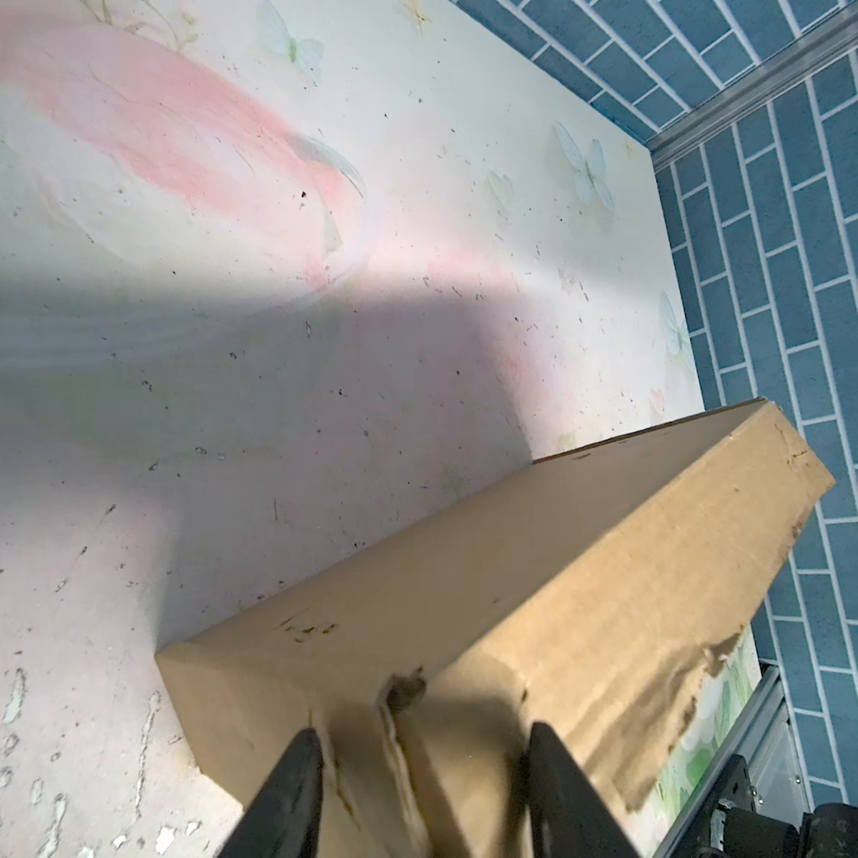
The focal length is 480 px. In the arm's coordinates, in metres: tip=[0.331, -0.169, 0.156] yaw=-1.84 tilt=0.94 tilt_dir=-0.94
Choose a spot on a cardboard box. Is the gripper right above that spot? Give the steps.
Cardboard box: at (558, 603)
Going straight down, the gripper lands at: (413, 748)
Error right in the picture ≈ 0.030 m
Error up in the picture ≈ 0.025 m
Picture right, in the arm's axes = (cos(yaw), sin(yaw)) = (cos(-1.84), sin(-1.84)) = (-0.266, -0.964)
Picture up, in the arm's axes = (-sin(yaw), cos(yaw)) = (0.964, -0.266)
Move = error right × picture right + error up × picture up = 0.030 × (-0.266, -0.964) + 0.025 × (0.964, -0.266) = (0.016, -0.036) m
Target = tip + move = (0.331, -0.169) + (0.016, -0.036) = (0.347, -0.205) m
Length of the move = √(0.016² + (-0.036)²) = 0.039 m
Lined up (within 0.02 m)? 0.039 ≥ 0.02, so no
